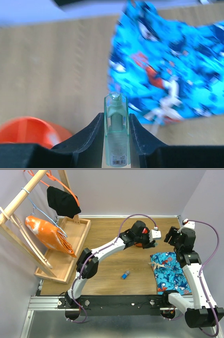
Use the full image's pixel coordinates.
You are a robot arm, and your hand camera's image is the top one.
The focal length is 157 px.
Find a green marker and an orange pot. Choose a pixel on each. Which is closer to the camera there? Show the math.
Green marker: pixel (117, 148), depth ≈ 13.7 cm
Orange pot: pixel (25, 129), depth ≈ 26.8 cm
Comparison: 13.7 < 26.8
Closer: green marker
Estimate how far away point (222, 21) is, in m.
0.383
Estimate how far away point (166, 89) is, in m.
0.307
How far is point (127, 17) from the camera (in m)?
0.331
